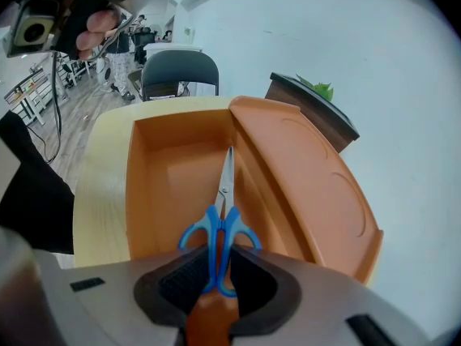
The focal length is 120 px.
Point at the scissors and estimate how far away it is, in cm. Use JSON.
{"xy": [211, 224], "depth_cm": 11.2}
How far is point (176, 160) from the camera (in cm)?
16.3
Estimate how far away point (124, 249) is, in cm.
10.6
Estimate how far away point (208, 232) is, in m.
0.11
